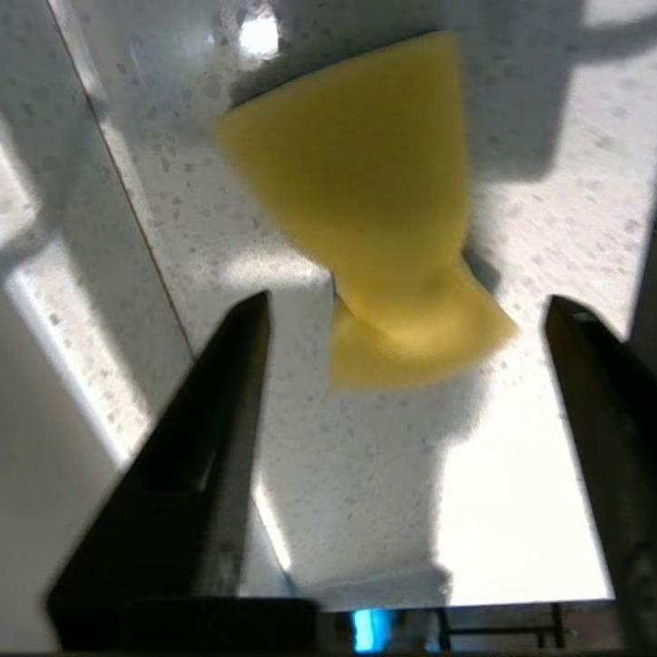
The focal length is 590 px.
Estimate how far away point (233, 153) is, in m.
0.161
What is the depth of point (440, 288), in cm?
18.2
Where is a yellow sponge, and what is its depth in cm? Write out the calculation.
Position in the image: (364, 182)
Opposite edges: (329, 66), (435, 381)
Span in the image = sqrt((435 - 329)^2 + (381 - 66)^2) = 332 px
Actual span: about 9.9 cm
Distance = focal length * actual span / span in the image = 590 * 9.9 / 332 = 17.6 cm
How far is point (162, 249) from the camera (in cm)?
19.4
